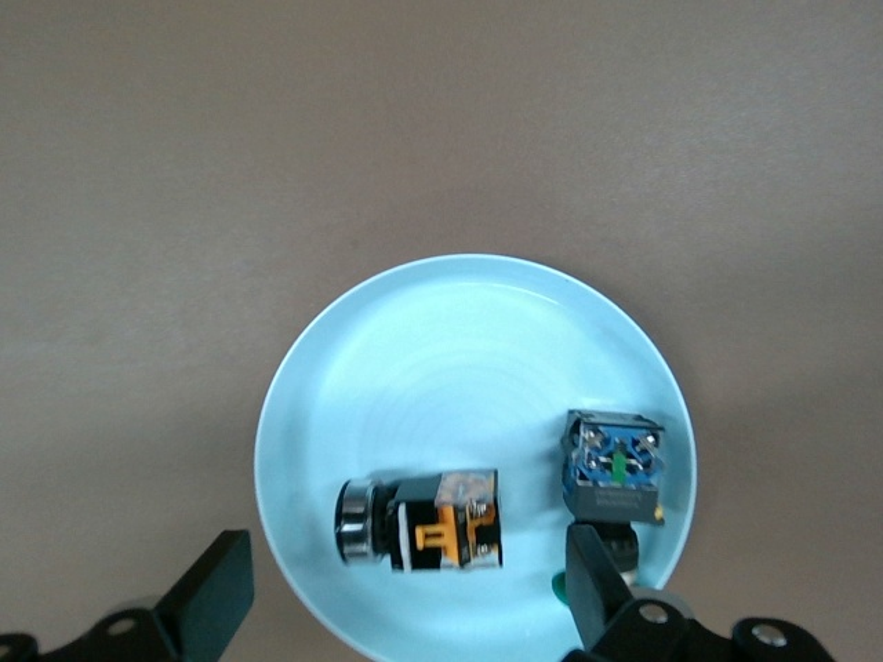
Is the switch at <421, 519> positioned less than 2 cm from the arm's fingertips? Return a boolean.
Answer:
false
I'd like to know the vertical offset, gripper frame, from my fingers' line to the plate at <455, 357>. (Unit: cm)
Answer:
4.6 cm up
Tell me the sideways offset of the plate at <455, 357> relative to the end effector. (Unit: cm)
Answer:
1.5 cm right
how far do I still have to push forward to be even with the plate at <455, 357>
(Unit: cm)
Answer:
approximately 7.7 cm
